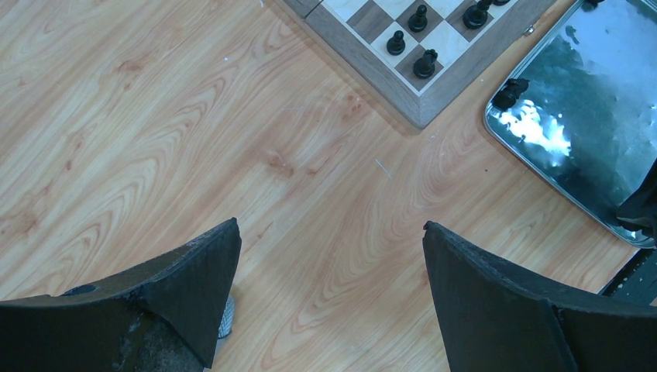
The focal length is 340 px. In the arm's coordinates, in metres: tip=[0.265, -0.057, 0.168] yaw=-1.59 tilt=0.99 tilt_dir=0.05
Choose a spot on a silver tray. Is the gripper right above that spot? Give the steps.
Silver tray: at (578, 127)
Spot straight below the gripper: (349, 224)
Error right in the picture ≈ 0.203 m
Error up in the picture ≈ 0.088 m
Picture right, in the arm's axes = (cos(yaw), sin(yaw)) = (cos(-1.59), sin(-1.59)) = (-0.019, -1.000)
Picture up, in the arm's axes = (-sin(yaw), cos(yaw)) = (1.000, -0.019)
Move = error right * picture right + error up * picture up = 0.203 * (-0.019, -1.000) + 0.088 * (1.000, -0.019) = (0.084, -0.205) m
Goal = tip + move = (0.265, -0.057) + (0.084, -0.205) = (0.349, -0.262) m
Length of the move = sqrt(0.084^2 + (-0.205)^2) = 0.222 m
Lined up (within 0.02 m)? 0.222 >= 0.02, so no
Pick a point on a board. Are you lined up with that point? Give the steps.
Board: at (354, 25)
Spot straight below the gripper: (349, 224)
Error right in the picture ≈ 0.005 m
Error up in the picture ≈ 0.174 m
Picture right, in the arm's axes = (cos(yaw), sin(yaw)) = (cos(-1.59), sin(-1.59)) = (-0.019, -1.000)
Picture up, in the arm's axes = (-sin(yaw), cos(yaw)) = (1.000, -0.019)
Move = error right * picture right + error up * picture up = 0.005 * (-0.019, -1.000) + 0.174 * (1.000, -0.019) = (0.174, -0.008) m
Goal = tip + move = (0.265, -0.057) + (0.174, -0.008) = (0.439, -0.065) m
Length of the move = sqrt(0.174^2 + (-0.008)^2) = 0.174 m
Lined up (within 0.02 m)? 0.174 >= 0.02, so no
